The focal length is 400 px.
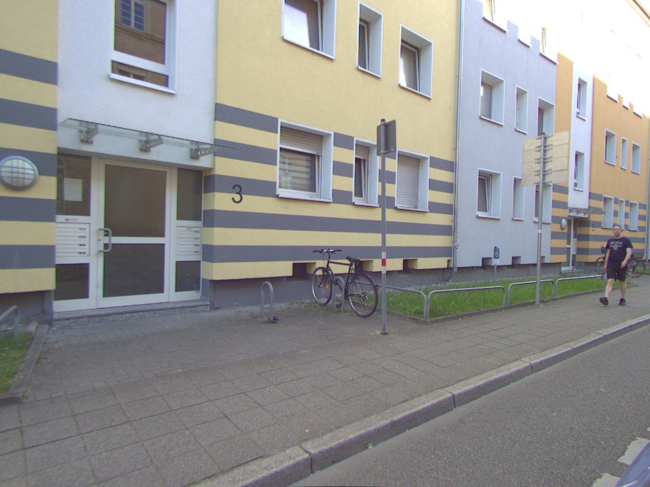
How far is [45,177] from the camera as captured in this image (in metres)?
5.20

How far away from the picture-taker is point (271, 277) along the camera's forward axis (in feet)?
24.6

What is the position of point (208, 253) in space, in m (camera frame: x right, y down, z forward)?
(-1.93, 0.15, 6.78)

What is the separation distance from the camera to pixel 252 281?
23.8 feet

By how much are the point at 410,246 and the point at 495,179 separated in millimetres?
4601

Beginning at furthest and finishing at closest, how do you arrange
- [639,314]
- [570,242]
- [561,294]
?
1. [570,242]
2. [561,294]
3. [639,314]

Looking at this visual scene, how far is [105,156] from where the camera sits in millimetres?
5976

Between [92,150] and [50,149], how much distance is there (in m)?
0.50

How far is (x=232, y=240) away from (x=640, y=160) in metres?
21.9

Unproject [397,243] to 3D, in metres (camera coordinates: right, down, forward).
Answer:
(1.72, 0.00, 9.43)

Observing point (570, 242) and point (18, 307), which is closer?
point (18, 307)

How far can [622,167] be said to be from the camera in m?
17.9

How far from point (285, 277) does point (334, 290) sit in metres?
1.09

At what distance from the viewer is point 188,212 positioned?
22.2 feet

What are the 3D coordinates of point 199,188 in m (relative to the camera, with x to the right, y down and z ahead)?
(-2.10, -0.90, 6.85)

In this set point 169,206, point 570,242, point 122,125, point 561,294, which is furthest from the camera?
point 570,242

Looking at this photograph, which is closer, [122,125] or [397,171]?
[122,125]

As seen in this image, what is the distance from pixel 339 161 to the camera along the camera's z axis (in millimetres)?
8168

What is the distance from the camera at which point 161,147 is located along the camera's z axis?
610 centimetres

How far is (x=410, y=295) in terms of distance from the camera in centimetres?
784

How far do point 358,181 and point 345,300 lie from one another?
3.43 metres

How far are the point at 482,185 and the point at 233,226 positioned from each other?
29.5ft

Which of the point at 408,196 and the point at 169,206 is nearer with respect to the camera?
the point at 169,206
